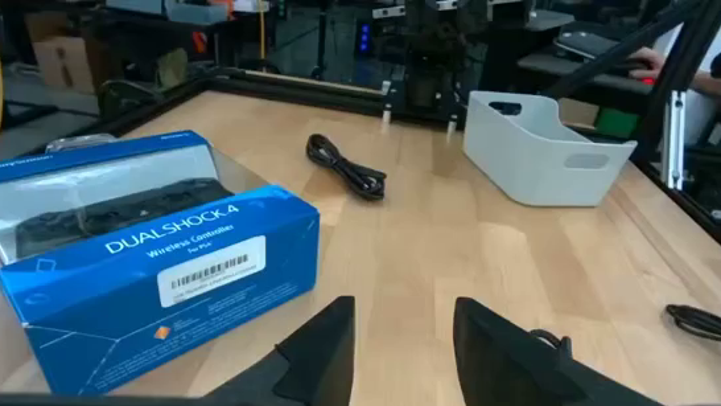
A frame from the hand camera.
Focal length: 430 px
With pixel columns counted from the left edge, is the centre column minus the white bin seen at (553, 169)'s column positive or negative?
negative
Suppose a camera move to centre the white bin seen at (553, 169) is too large. Which side of centre will the white bin seen at (553, 169) end up on, right or left?
left
